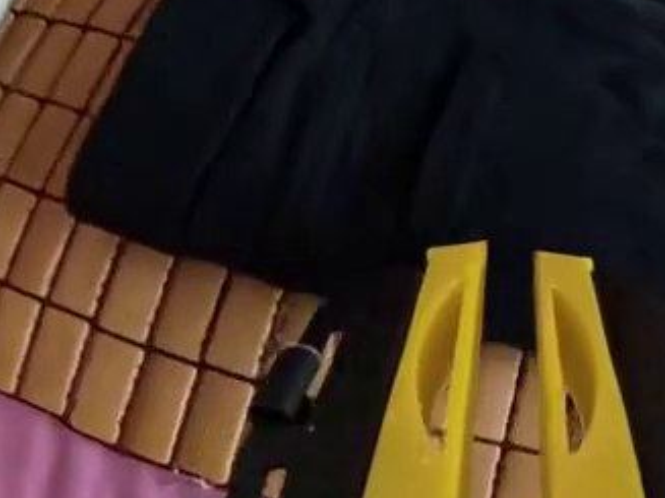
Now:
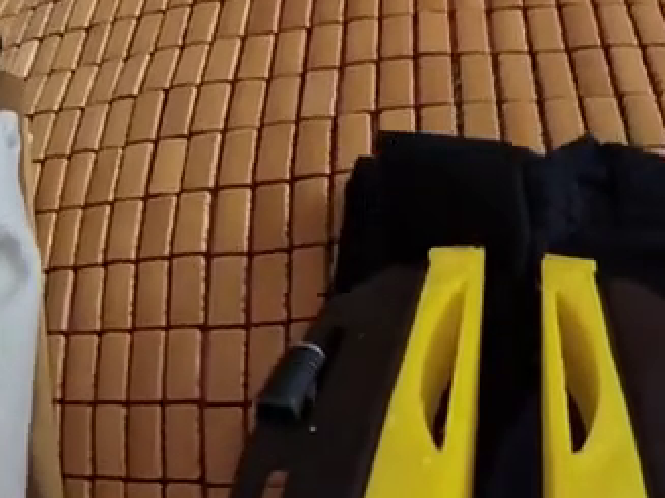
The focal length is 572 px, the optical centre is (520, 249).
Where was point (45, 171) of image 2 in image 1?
out of view
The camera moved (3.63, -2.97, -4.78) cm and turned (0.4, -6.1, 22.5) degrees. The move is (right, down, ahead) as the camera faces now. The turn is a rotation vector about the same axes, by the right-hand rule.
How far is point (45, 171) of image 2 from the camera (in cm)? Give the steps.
Same point in image 1: out of view, so can't triangulate
Depth by eye ≈ 30.0 cm
